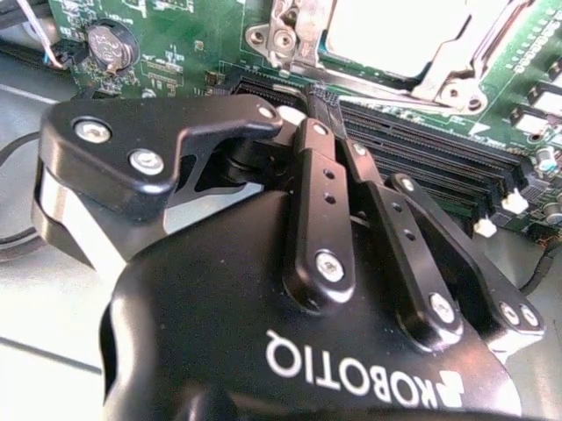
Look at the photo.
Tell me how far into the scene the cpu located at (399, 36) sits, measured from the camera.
Approx. 12.3cm
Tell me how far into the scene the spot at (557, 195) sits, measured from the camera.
Approx. 16.7cm
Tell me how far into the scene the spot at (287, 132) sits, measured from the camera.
Approx. 10.9cm
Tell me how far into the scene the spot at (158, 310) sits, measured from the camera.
Approx. 5.1cm
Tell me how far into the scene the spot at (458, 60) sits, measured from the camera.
Approx. 12.6cm
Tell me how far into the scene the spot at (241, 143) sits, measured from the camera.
Approx. 10.0cm
